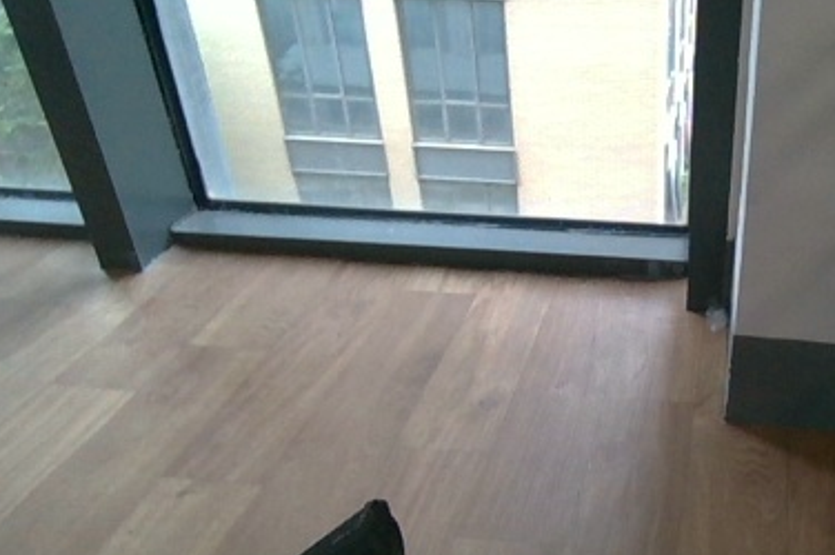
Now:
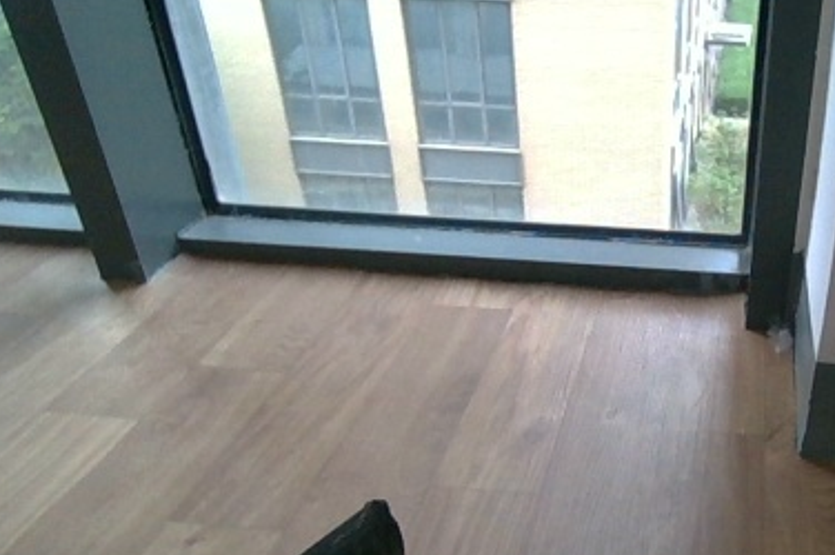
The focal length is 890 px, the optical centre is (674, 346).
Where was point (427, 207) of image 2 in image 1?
[421, 204]
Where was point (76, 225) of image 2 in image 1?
[78, 220]
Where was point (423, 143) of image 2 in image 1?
[417, 141]
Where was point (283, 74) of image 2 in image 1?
[277, 73]
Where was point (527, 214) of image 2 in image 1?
[516, 210]
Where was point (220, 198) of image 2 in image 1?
[210, 194]
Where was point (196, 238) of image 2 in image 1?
[188, 231]
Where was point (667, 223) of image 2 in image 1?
[661, 220]
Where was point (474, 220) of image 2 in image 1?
[468, 218]
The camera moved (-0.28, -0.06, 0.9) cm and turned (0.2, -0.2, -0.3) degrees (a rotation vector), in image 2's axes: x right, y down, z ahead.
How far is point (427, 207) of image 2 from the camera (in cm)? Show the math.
Match in image 1: (421, 204)
Lens distortion: small
Without the rotation = (421, 204) rotated by (-0.2, 0.2, 0.3) degrees = (425, 206)
Disparity in x = 425 − 427 = -2 px, too small to triangulate
Depth by eye ≈ 130.5 cm
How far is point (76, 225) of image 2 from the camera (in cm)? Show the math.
Match in image 1: (78, 220)
Lens distortion: small
Without the rotation = (78, 220) rotated by (-0.2, 0.2, 0.3) degrees = (83, 220)
Disparity in x = 83 − 76 = 7 px, too small to triangulate
Depth by eye ≈ 122.8 cm
